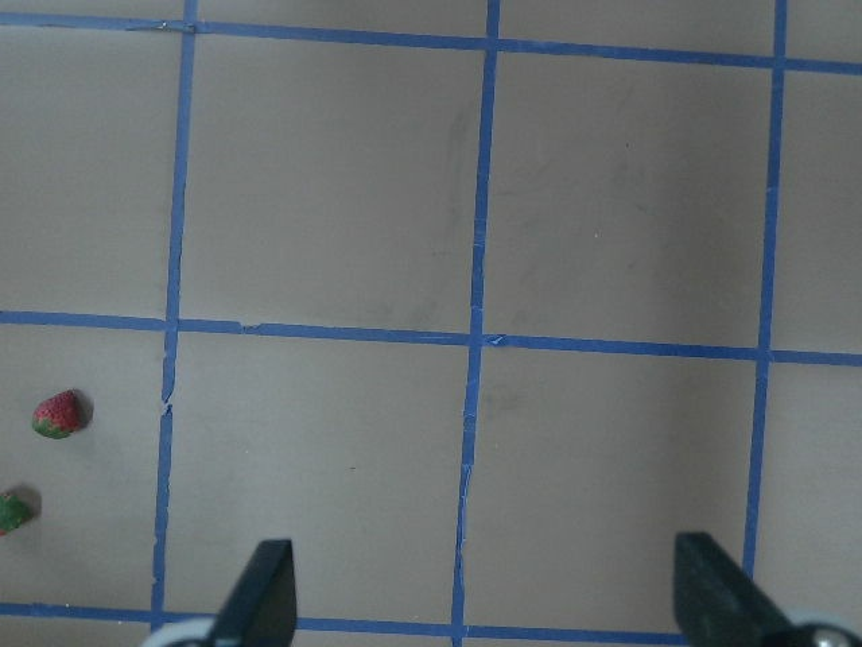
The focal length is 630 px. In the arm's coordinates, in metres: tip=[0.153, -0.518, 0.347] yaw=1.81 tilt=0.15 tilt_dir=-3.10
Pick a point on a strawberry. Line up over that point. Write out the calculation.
Strawberry: pixel (55, 417)
Spot straight below the gripper: (440, 416)
Offset right in the picture ≈ -0.292 m
Offset up in the picture ≈ 0.010 m
Picture right, in the arm's axes = (cos(yaw), sin(yaw)) = (cos(1.81), sin(1.81)) = (-0.237, 0.972)
Picture up, in the arm's axes = (-sin(yaw), cos(yaw)) = (-0.972, -0.237)
Move = offset right × picture right + offset up × picture up = -0.292 × (-0.237, 0.972) + 0.010 × (-0.972, -0.237) = (0.059, -0.286) m
New position = tip + move = (0.153, -0.518) + (0.059, -0.286) = (0.212, -0.804) m
Distance to move = √(0.059² + (-0.286)²) = 0.292 m
Lined up before the move (within 0.02 m)? 0.292 ≥ 0.02, so no
